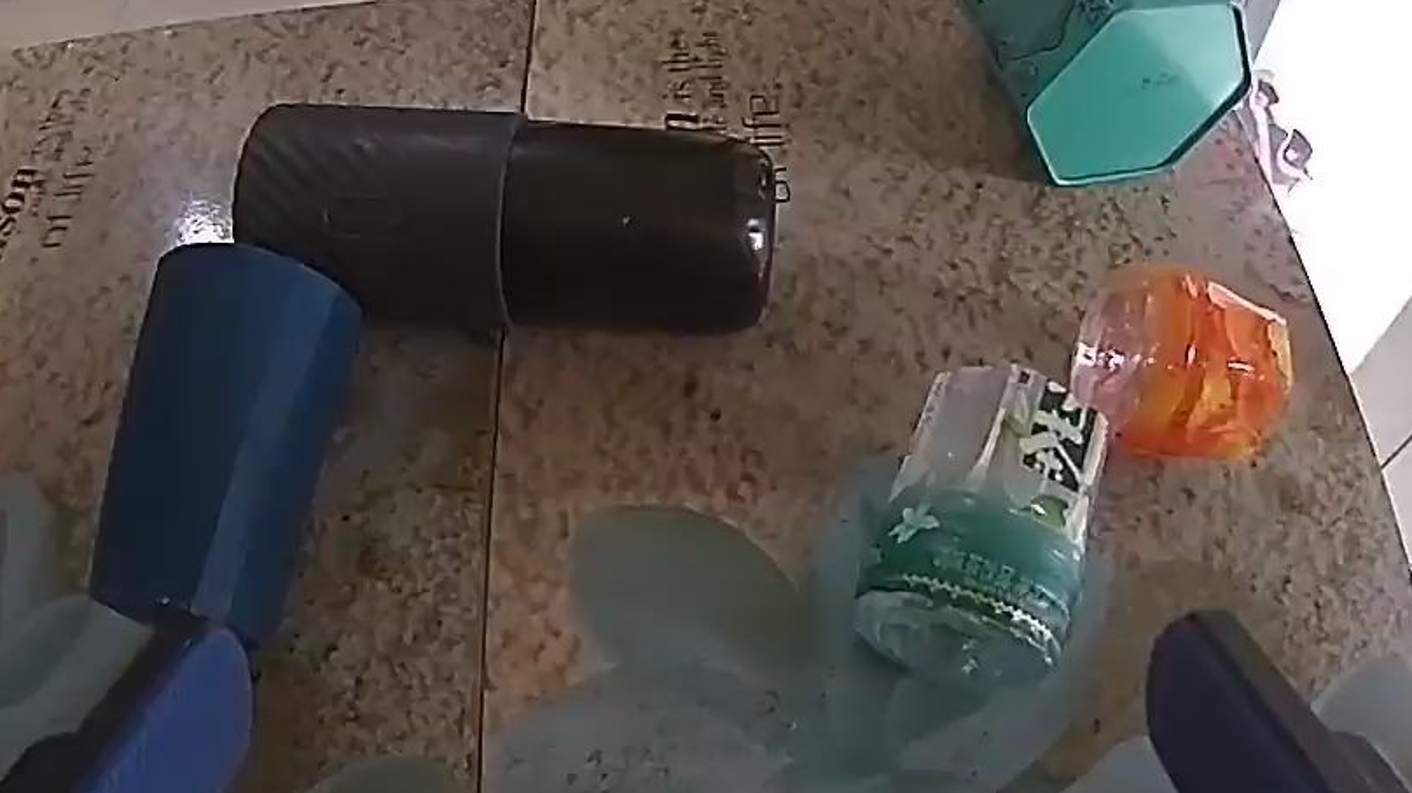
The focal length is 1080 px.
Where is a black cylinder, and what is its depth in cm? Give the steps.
Pixel: (448, 217)
Edge pixels: (232, 206), (771, 242)
Apparent size = √((771 − 232)² + (242 − 206)²) = 540 px
Physical size ≈ 17.8 cm
Depth = focal length × physical size ÷ apparent size = 1080 × 17.8 ÷ 540 = 35.6 cm
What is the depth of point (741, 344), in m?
0.384
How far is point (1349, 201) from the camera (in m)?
1.376
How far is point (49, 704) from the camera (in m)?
0.299
